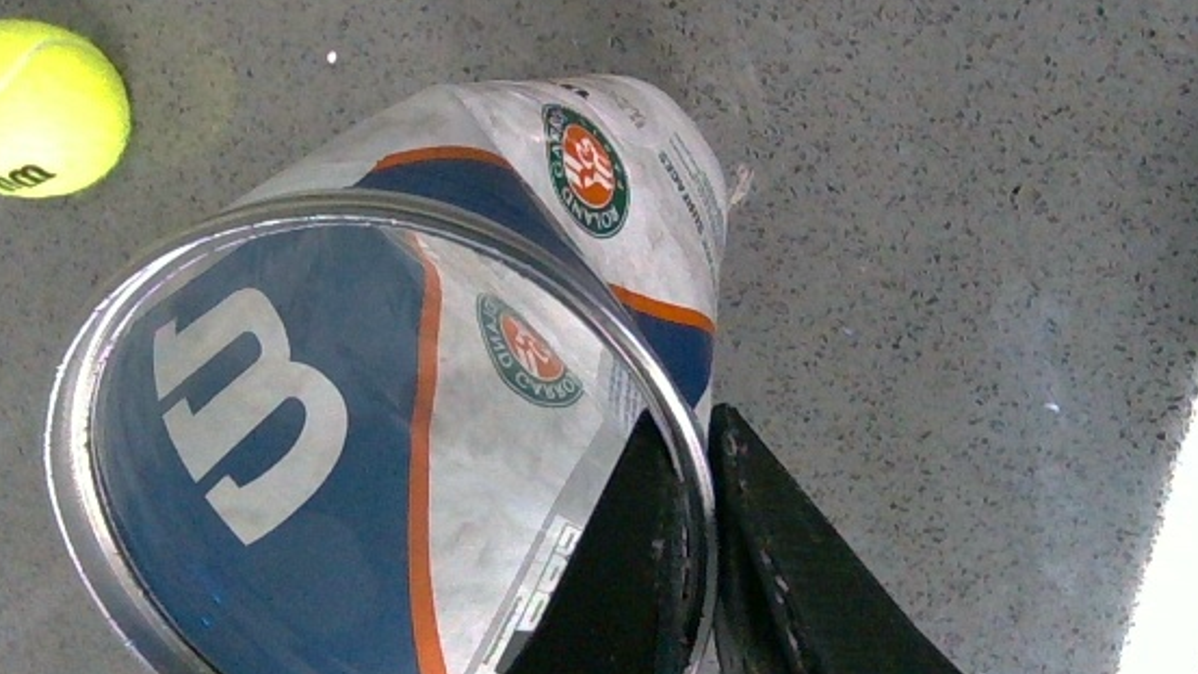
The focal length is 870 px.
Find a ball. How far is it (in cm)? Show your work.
Location: (24, 111)
Endpoints: (27, 20), (27, 198)
Apparent span = 198 - 20 = 178 px
Actual span ≈ 6.7 cm
Distance = focal length · actual span / apparent span = 870 · 6.7 / 178 = 32.7 cm
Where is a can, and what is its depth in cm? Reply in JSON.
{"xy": [375, 402], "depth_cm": 14.0}
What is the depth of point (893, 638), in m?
0.066
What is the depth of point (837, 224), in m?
0.296
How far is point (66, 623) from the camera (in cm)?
48.0
